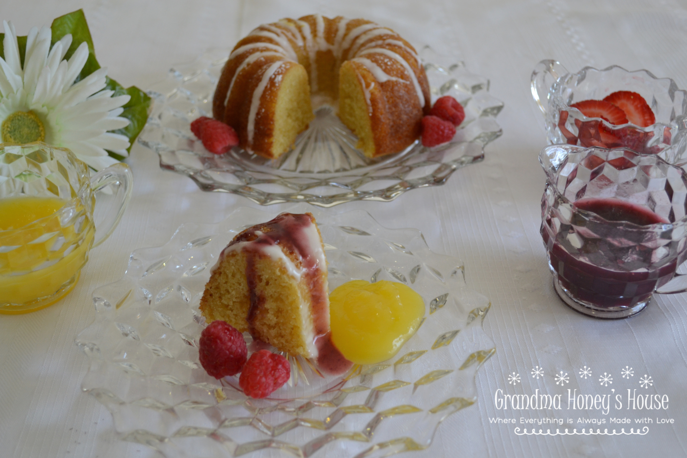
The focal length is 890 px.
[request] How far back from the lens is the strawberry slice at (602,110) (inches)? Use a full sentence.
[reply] As far as I can tell, the strawberry slice at (602,110) is 19.3 inches from the camera.
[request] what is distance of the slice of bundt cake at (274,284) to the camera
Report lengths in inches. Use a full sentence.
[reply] Looking through the camera, the slice of bundt cake at (274,284) is about 15.9 inches away.
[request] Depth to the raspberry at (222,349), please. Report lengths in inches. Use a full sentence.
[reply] The distance between the lens and the raspberry at (222,349) is 15.1 inches.
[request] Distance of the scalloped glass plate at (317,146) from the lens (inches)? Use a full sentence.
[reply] The distance between the lens and the scalloped glass plate at (317,146) is 21.0 inches.
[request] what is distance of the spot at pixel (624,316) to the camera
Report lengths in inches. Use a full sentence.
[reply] In camera coordinates, the spot at pixel (624,316) has a depth of 16.6 inches.
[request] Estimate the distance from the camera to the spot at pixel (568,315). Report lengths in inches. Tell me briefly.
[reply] The depth of the spot at pixel (568,315) is 16.8 inches.
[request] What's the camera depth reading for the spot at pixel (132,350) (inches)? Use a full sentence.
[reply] The distance from the camera to the spot at pixel (132,350) is 15.4 inches.
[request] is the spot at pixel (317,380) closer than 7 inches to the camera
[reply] no
